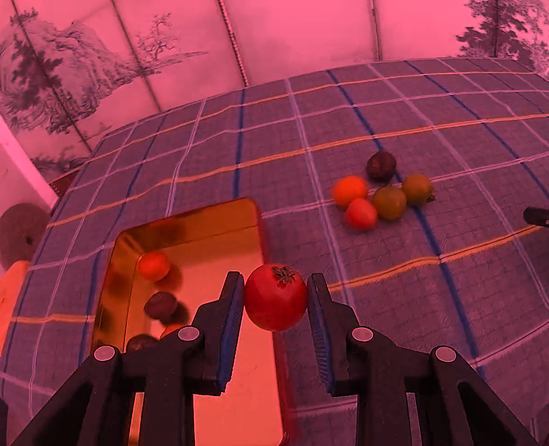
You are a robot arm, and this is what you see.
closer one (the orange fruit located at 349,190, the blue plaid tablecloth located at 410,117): the orange fruit
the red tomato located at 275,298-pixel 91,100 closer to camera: the red tomato located at 275,298
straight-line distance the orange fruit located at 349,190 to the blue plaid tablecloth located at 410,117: 23 centimetres
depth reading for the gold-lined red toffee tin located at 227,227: 32 centimetres
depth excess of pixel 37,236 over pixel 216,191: 83 centimetres
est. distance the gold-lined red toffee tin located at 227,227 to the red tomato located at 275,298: 22 centimetres
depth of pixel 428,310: 21 centimetres
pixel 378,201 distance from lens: 27 centimetres
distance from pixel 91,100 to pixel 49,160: 55 centimetres
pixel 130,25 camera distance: 81 centimetres
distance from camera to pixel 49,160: 125 centimetres
